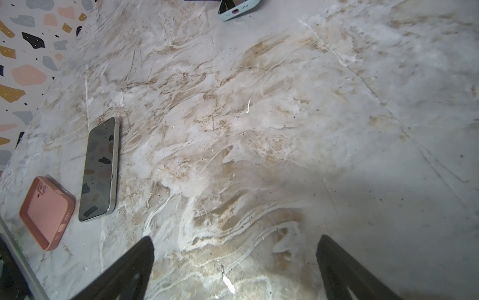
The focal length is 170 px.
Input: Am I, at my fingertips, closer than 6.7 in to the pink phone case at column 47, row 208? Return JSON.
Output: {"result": false}
